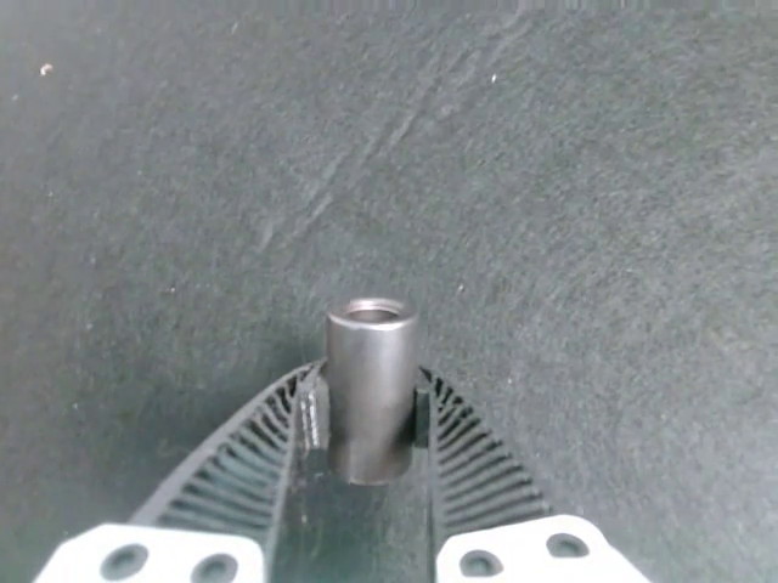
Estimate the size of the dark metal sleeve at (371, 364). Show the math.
Physical size ≈ 4.1 cm
Opposite edges: (371, 299), (371, 484)
Size in pixels = 484 - 299 = 185 px
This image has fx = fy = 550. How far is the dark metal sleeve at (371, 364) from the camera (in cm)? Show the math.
Depth = focal length * physical size / size in pixels = 550 * 4.1 / 185 = 12.2 cm
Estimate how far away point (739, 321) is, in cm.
14.3
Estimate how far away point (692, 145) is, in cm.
15.7
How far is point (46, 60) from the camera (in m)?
0.228
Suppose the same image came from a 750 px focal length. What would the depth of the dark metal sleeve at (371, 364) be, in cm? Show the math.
Depth = focal length * physical size / size in pixels = 750 * 4.1 / 185 = 16.6 cm
